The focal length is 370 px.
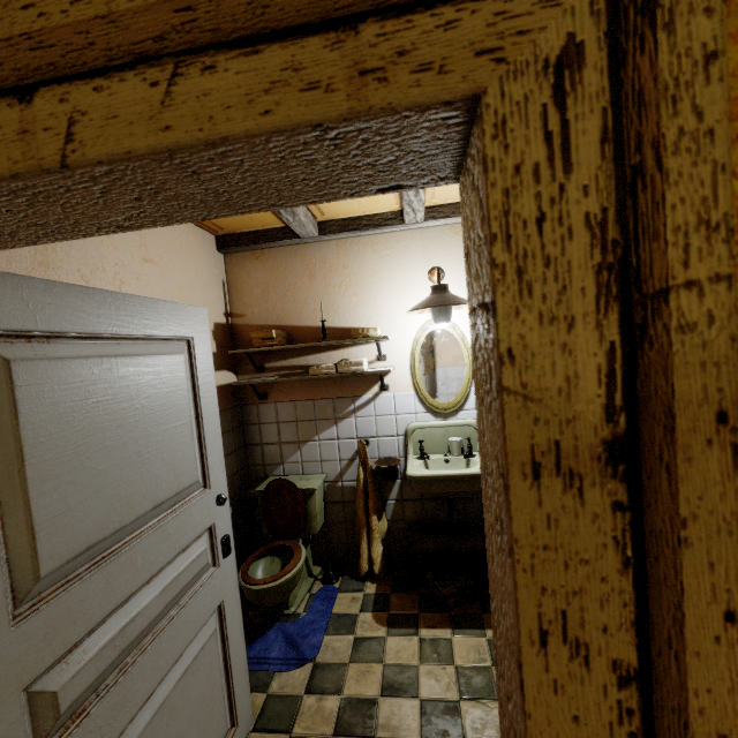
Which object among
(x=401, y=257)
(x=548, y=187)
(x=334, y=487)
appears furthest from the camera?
(x=334, y=487)

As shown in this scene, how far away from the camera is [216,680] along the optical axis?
160 centimetres

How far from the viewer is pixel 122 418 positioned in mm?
1219

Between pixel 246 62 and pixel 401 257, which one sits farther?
pixel 401 257

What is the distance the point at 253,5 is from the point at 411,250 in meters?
2.73

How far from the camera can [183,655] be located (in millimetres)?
1438

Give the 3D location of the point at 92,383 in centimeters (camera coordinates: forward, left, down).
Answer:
(112, 84, 4)

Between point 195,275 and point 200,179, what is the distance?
8.35 feet

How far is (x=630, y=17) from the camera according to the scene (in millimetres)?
367

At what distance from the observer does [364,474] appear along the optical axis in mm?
3096

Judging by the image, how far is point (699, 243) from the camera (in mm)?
348

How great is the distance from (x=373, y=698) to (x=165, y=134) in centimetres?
256

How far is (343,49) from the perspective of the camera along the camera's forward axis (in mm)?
417

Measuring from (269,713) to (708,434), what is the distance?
8.23 ft

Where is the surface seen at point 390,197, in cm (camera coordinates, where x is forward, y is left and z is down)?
(266, -15, -123)

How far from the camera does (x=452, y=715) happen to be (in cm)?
184

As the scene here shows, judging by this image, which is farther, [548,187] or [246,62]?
[246,62]

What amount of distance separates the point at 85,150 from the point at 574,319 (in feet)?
2.06

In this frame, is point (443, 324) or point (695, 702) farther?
point (443, 324)

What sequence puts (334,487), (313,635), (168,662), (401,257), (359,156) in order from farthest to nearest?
(334,487), (401,257), (313,635), (168,662), (359,156)

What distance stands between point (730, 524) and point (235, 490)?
325 centimetres

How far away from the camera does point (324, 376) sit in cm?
283

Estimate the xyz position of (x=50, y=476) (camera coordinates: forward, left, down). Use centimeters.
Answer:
(97, 84, 28)
